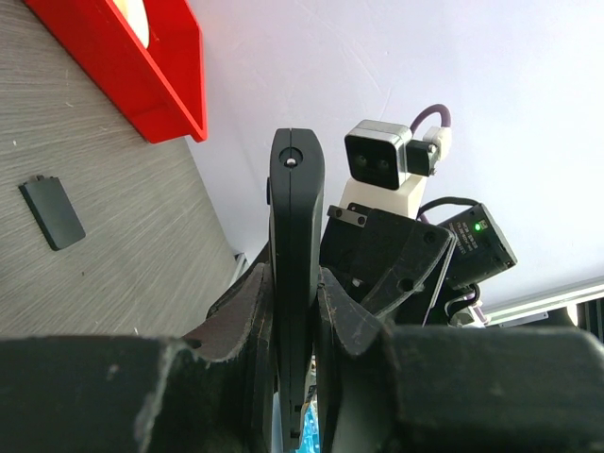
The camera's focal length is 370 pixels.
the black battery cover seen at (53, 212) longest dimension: 6 cm
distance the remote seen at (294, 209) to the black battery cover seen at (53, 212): 29 cm
